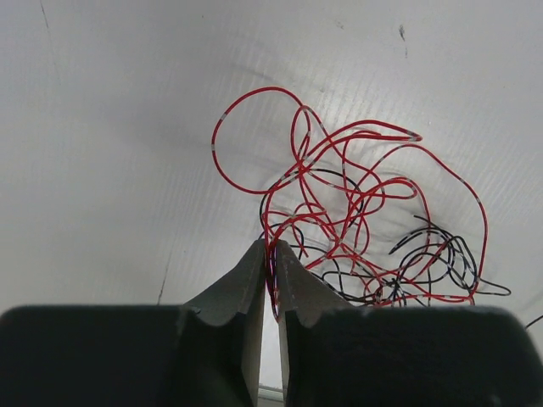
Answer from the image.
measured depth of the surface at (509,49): 176 millimeters
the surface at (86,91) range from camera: 183 millimeters
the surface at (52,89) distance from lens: 182 millimeters
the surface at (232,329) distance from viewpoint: 60 millimeters
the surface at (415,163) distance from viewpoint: 201 millimeters
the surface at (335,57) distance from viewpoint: 177 millimeters
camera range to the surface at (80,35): 172 millimeters
